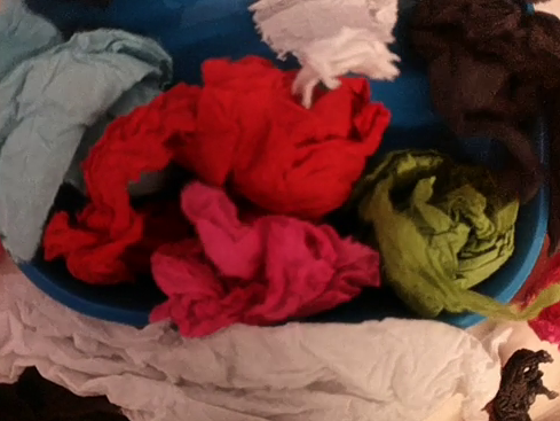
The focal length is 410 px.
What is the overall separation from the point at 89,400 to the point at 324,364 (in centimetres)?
5.2

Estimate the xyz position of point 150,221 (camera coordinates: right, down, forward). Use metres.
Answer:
(-0.020, 0.002, 0.062)

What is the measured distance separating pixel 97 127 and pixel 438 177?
0.058 m

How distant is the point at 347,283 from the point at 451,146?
3.8 cm

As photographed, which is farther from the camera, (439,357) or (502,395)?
(502,395)

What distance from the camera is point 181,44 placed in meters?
0.079

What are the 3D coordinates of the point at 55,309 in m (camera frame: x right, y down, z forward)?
(-0.041, 0.018, 0.065)

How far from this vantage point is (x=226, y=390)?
0.201 ft

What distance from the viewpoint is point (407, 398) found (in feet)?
0.207

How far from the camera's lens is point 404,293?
6.5cm

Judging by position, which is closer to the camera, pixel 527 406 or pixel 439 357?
pixel 439 357

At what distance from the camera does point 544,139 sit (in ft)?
0.219

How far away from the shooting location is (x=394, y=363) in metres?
0.061

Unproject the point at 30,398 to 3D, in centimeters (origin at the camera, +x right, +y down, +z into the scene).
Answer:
(-5.8, 4.4, 7.5)

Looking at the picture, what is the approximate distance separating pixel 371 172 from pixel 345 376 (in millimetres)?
34

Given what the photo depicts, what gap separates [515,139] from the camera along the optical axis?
66 millimetres

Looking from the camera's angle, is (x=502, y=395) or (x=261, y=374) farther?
(x=502, y=395)

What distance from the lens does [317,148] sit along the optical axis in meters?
0.058

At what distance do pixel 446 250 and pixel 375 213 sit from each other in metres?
0.013

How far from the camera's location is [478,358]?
6.8 centimetres

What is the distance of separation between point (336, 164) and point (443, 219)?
2.0 cm
